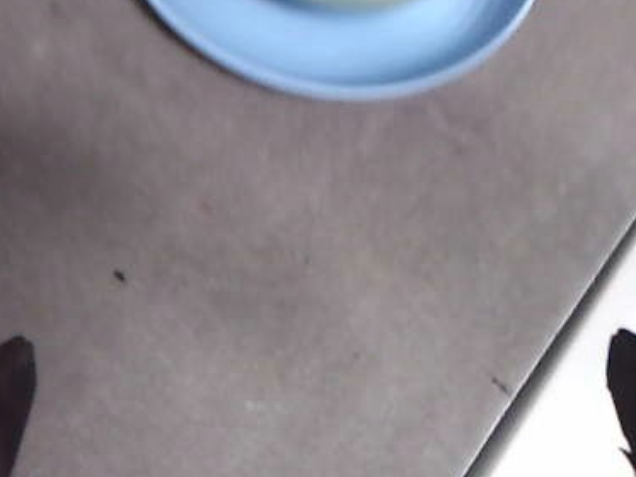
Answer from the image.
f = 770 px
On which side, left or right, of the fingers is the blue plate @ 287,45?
That's left.
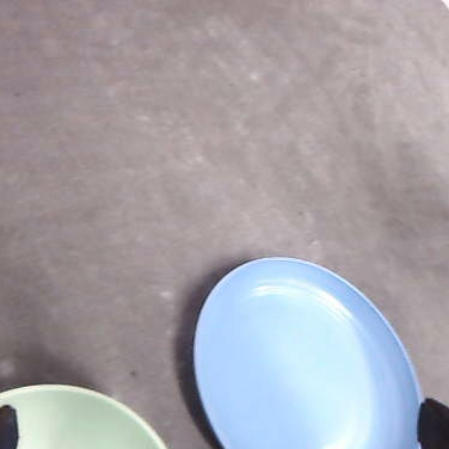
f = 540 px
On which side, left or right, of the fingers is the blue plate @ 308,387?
That's right.
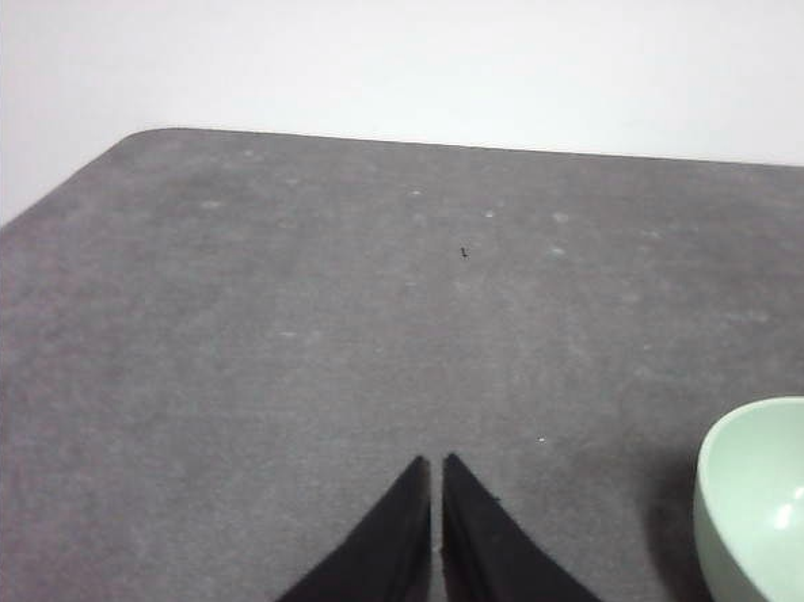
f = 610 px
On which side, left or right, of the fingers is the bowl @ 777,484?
That's right.
